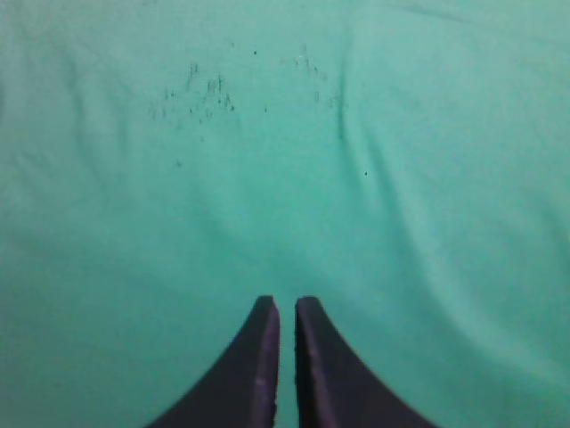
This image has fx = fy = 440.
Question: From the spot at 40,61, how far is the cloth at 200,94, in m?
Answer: 0.11 m

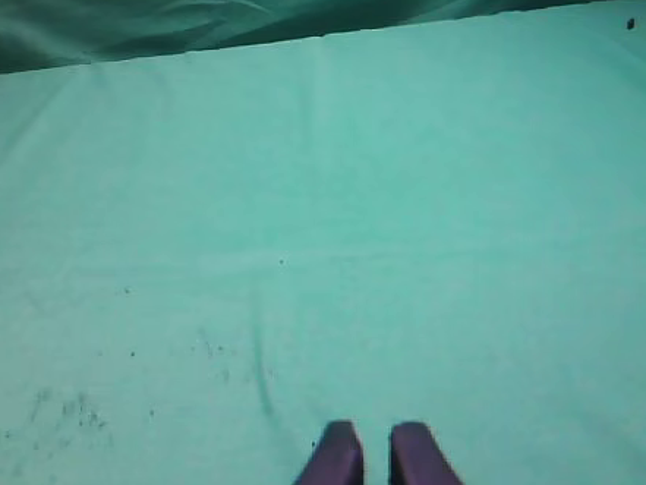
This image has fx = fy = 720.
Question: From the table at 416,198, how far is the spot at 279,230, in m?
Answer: 0.09 m

